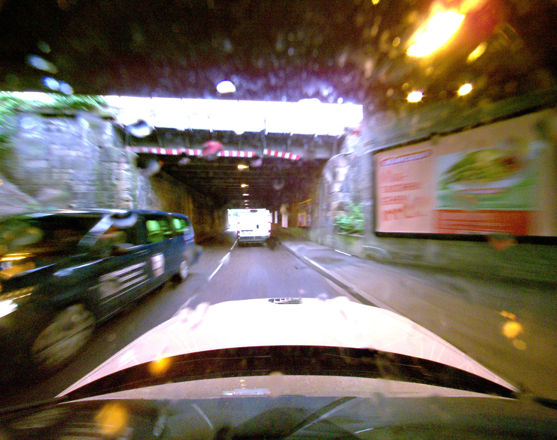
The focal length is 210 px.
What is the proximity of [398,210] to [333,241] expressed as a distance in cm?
378

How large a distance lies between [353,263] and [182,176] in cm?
1234

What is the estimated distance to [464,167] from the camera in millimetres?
5202

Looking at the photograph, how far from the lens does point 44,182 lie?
8.00 m

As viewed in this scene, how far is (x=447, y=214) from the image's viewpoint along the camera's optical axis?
5470 millimetres

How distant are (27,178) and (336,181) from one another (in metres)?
12.5

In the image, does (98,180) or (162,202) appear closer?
(98,180)

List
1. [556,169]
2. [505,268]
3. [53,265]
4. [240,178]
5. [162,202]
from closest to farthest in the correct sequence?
[53,265], [556,169], [505,268], [162,202], [240,178]

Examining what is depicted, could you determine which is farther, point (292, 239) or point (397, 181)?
point (292, 239)

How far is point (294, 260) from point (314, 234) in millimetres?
4699

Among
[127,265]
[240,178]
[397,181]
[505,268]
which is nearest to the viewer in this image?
[127,265]

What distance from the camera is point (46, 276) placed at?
2.17 meters

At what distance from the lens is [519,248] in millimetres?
4583

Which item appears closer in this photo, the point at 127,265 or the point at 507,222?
the point at 127,265

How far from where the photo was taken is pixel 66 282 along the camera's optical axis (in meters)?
2.31

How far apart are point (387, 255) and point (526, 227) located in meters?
3.05

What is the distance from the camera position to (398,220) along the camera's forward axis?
6366 mm

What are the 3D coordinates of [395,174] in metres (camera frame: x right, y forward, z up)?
(3.49, 6.45, 1.34)

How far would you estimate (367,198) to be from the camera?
7.15 m

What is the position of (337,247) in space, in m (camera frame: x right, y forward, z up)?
(2.47, 9.31, -1.25)

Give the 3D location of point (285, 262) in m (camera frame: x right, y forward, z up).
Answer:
(0.11, 7.70, -1.60)

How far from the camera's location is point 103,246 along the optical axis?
3.17m

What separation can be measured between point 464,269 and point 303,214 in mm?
10731
